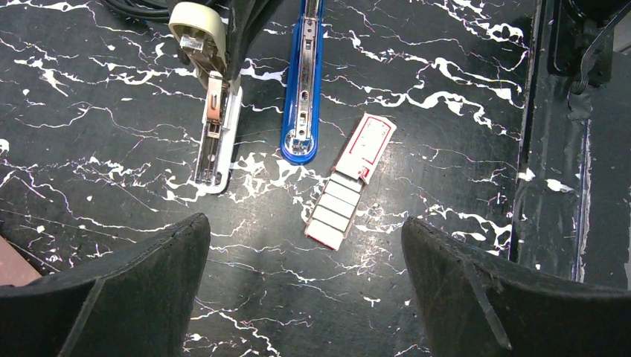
### Give the depth of the stapler at (303,82) relative to the camera. Reply in plain English.
The stapler at (303,82) sits about 30.8 cm away.

### the depth at the staples at (350,183)? Reply in plain English.
It's about 31.3 cm away.

### From the camera, how far is pixel (358,220)? Reply in plain English.
The camera is 31.7 cm from pixel (358,220).

### From the camera, how far is pixel (165,313)? Reply in plain English.
Somewhere near 10.3 cm.

